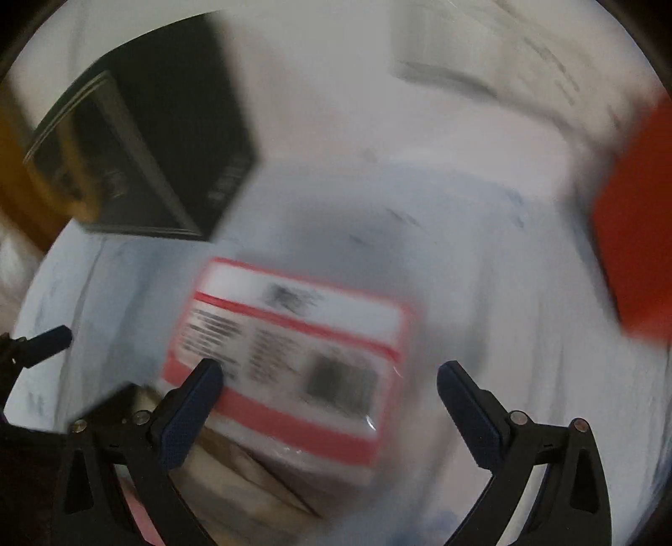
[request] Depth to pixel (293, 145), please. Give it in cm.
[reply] approx. 21.8 centimetres
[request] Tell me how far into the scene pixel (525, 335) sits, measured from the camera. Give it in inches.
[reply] approx. 5.3 inches
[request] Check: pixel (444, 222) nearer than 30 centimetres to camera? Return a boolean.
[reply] true
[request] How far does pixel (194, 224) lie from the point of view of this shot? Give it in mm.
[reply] approx. 178 millimetres
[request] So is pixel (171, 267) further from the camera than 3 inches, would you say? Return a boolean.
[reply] true
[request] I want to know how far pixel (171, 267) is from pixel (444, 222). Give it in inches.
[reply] approx. 8.5 inches
